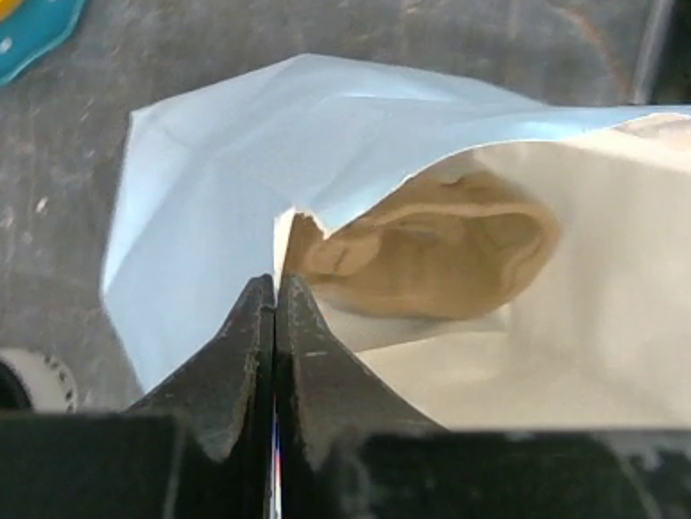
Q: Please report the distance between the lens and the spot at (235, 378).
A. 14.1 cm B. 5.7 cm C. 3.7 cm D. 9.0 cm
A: D
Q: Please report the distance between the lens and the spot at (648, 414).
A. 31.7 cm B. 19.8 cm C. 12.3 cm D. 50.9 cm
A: A
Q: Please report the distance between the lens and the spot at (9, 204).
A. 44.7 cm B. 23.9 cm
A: A
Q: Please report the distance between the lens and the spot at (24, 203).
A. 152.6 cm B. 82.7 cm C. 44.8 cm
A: C
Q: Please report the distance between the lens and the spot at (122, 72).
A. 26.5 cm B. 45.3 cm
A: B
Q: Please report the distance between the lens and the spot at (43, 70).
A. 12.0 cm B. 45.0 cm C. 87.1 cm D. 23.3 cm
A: B
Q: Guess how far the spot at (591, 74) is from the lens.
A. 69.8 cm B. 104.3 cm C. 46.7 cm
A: C
